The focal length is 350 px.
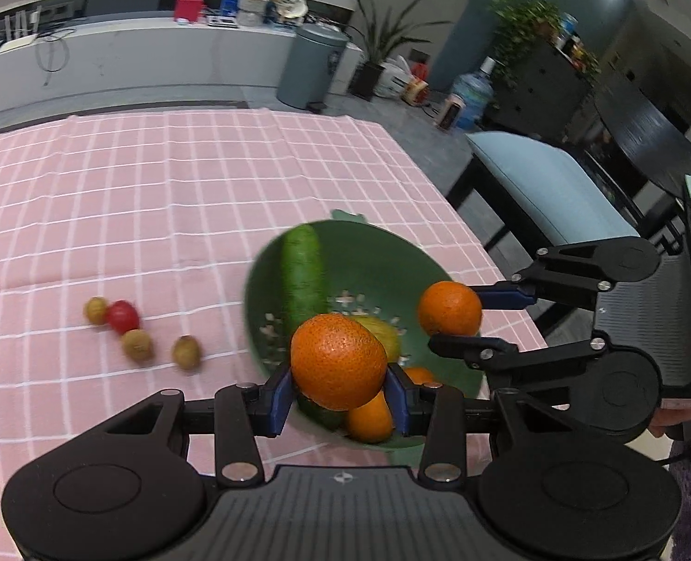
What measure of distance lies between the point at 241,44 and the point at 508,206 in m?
1.377

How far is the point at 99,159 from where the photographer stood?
1.122ft

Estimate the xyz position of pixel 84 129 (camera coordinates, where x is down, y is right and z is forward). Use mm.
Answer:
(-227, -385, 365)

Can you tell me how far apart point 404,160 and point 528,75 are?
228.8 centimetres

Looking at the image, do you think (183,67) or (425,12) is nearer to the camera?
(183,67)

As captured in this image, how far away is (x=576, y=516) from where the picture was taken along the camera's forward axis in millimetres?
37

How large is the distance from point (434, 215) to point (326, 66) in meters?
1.194

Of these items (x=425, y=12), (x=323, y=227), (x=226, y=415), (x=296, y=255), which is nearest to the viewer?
(x=226, y=415)

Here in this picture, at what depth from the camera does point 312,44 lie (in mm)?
1218

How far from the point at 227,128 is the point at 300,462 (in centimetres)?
46.2

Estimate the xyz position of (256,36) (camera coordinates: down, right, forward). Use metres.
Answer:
(-1.119, -0.401, 1.249)

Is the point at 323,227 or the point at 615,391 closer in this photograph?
the point at 615,391

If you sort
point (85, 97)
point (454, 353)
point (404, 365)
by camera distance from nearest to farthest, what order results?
point (454, 353)
point (404, 365)
point (85, 97)

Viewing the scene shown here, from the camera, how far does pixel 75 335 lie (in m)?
0.219

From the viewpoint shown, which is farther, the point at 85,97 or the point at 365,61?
the point at 365,61

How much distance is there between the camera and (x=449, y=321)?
0.196m

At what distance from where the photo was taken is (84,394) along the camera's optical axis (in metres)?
0.198

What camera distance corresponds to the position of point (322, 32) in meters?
1.226

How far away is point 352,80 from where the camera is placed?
5.618 feet

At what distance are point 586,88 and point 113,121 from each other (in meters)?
3.430

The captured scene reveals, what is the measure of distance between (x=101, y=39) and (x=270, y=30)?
79.0cm

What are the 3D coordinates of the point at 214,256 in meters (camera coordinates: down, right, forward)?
(-0.024, -0.128, 0.321)

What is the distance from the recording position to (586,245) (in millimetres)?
175
